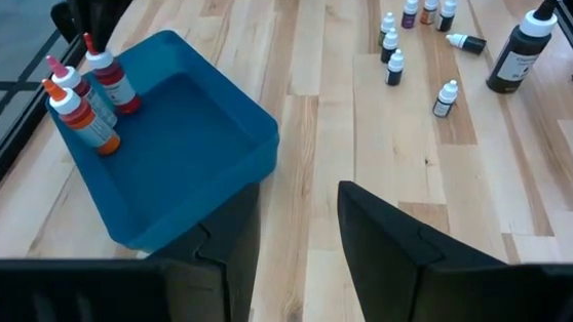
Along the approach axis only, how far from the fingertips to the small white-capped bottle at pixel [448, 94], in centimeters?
26.3 cm

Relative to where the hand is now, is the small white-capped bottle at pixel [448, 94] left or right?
Right

